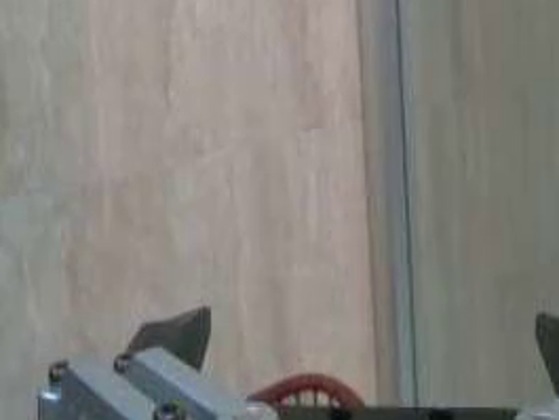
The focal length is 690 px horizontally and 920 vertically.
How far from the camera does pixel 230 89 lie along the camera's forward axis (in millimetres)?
757

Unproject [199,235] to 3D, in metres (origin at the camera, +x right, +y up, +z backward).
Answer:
(-0.083, -0.017, -0.755)

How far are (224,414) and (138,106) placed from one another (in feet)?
1.930

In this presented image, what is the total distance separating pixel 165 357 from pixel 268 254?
638 mm

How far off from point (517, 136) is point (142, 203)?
0.387 metres

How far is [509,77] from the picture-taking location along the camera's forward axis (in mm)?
690

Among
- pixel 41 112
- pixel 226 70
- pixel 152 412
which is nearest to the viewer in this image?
pixel 152 412

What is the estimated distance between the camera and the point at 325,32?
81.3 centimetres

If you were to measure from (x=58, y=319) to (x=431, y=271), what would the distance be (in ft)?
1.358

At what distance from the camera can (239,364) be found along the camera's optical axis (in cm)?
79.5

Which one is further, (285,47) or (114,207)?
(285,47)

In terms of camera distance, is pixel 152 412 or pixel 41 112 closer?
pixel 152 412

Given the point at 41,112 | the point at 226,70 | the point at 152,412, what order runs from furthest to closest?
the point at 226,70, the point at 41,112, the point at 152,412

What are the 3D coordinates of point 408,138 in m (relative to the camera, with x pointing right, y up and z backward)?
(0.157, 0.067, -0.827)

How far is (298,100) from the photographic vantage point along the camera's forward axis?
31.58 inches

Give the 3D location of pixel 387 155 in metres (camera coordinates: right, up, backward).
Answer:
(0.132, 0.052, -0.834)

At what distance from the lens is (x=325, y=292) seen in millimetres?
848

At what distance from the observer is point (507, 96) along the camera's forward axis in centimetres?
69.6

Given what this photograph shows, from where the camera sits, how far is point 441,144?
78.3 centimetres

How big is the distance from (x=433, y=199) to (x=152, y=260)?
0.322 m

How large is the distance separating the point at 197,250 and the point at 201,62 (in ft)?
0.492

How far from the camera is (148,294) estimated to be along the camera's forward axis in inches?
28.82
